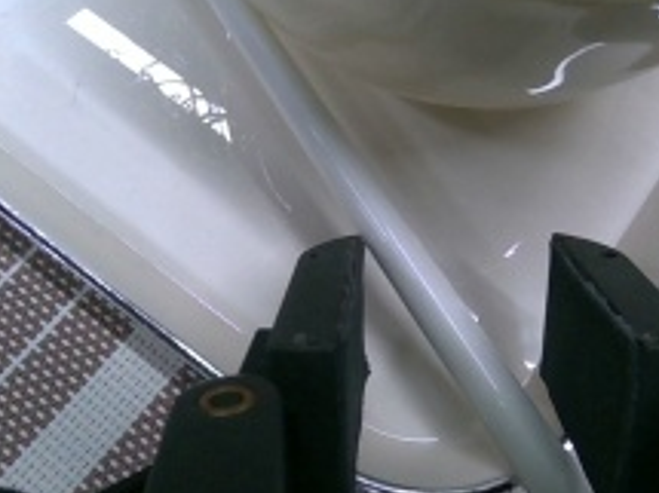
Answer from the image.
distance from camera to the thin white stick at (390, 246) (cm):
12.3
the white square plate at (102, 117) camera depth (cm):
13.5
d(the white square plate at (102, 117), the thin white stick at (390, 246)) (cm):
6.2
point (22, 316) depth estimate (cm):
12.6
